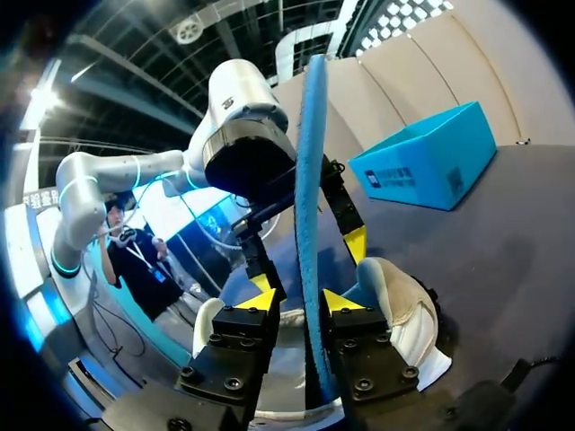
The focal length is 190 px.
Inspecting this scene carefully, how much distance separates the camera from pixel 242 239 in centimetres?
20.2

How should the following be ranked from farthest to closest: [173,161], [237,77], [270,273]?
[173,161]
[237,77]
[270,273]

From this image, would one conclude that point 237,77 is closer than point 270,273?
No

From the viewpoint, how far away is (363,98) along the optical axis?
159.0 cm

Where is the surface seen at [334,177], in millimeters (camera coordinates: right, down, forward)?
(30, -38, 161)

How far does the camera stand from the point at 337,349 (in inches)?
2.49

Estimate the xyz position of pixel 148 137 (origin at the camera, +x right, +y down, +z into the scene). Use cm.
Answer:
(-415.3, -228.5, 357.0)

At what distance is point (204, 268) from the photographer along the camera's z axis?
175.8cm

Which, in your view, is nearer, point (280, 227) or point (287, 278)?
point (287, 278)

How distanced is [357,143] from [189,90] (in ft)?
15.652

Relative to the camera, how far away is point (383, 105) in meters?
1.655

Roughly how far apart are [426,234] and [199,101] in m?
6.073

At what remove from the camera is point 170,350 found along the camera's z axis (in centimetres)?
145.9

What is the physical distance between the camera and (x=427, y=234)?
262mm

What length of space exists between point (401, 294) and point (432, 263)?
0.171 m

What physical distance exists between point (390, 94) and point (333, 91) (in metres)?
0.736

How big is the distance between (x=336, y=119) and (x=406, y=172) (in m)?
1.518

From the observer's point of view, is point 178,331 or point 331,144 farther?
point 331,144

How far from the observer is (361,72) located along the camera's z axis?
156.7cm

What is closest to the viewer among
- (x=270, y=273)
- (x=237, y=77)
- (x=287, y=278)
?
(x=270, y=273)

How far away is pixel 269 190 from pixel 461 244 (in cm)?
26.1

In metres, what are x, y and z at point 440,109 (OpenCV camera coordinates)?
(1.582, -1.262, 1.405)

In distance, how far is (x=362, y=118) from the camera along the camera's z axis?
5.246ft
